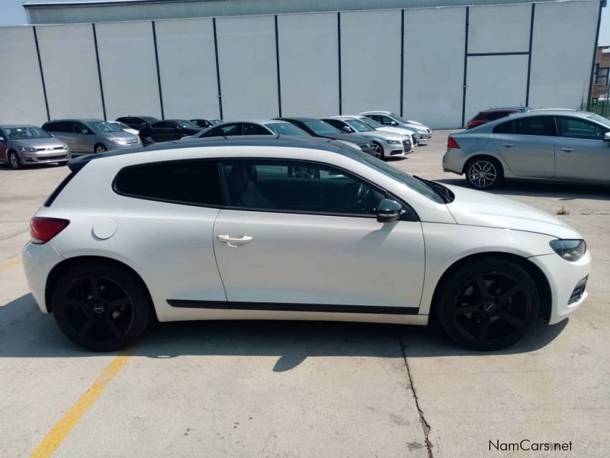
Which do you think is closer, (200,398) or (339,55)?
(200,398)

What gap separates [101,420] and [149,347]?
91cm

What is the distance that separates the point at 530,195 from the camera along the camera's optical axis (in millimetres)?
9383

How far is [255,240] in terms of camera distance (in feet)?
11.3

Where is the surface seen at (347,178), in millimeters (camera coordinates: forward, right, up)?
(3549, 313, 375)

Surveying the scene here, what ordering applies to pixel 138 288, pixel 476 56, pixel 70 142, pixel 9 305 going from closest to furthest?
pixel 138 288 → pixel 9 305 → pixel 70 142 → pixel 476 56

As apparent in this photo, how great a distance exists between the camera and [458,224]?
11.2 feet

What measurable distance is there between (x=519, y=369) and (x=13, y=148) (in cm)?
1760

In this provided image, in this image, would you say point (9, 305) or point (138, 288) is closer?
point (138, 288)

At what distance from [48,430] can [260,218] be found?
185cm

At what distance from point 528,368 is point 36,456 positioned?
3123 millimetres

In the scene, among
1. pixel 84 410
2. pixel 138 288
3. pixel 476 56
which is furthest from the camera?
pixel 476 56

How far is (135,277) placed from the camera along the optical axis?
3.64m

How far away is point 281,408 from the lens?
299 centimetres

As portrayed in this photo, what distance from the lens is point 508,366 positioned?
11.1ft

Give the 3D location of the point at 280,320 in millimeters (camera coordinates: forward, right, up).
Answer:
(3982, -206, -756)

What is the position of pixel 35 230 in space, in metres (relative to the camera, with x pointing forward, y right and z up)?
(3.65, -2.05, -0.01)

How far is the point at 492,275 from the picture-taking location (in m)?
3.43

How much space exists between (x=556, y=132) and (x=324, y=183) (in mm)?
7268

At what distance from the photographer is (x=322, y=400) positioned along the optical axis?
305 cm

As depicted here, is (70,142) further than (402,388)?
Yes

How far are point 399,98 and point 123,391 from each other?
33.5 m

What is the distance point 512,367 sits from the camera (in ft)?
11.0
